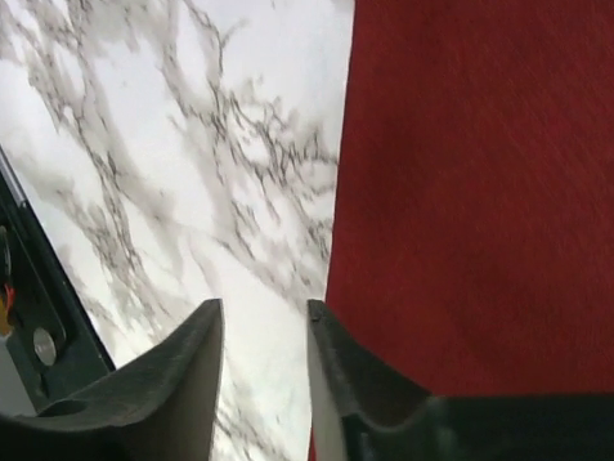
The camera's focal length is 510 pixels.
The z-distance from the camera to the surface at <314, 79> is 8 inches.
Of the surface at <574, 12> and the surface at <112, 452>, nearest the camera position is the surface at <112, 452>.
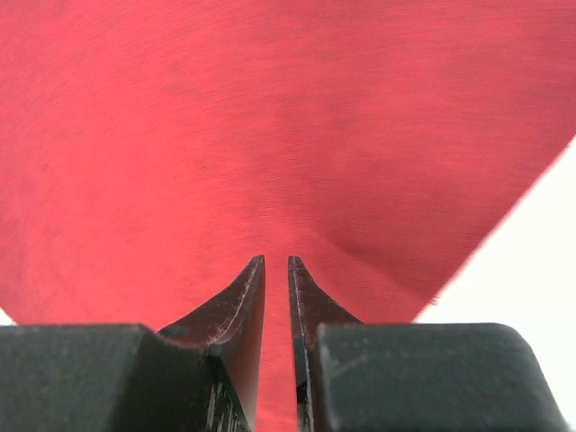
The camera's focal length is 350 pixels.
The z-distance from the camera to the surface at <147, 66> is 7 inches.
Of the surface at <41, 393> and the surface at <14, 277>, nearest the camera position is the surface at <41, 393>.
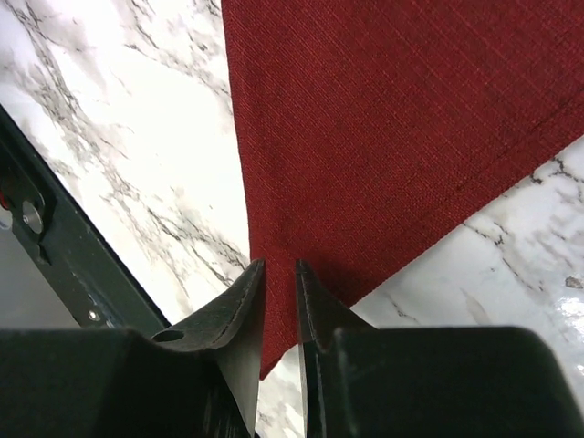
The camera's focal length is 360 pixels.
The z-distance from the camera to the surface at <106, 19> is 7 inches.
Of the surface at <353, 119> and the surface at <205, 119>, nearest the camera position is the surface at <353, 119>.
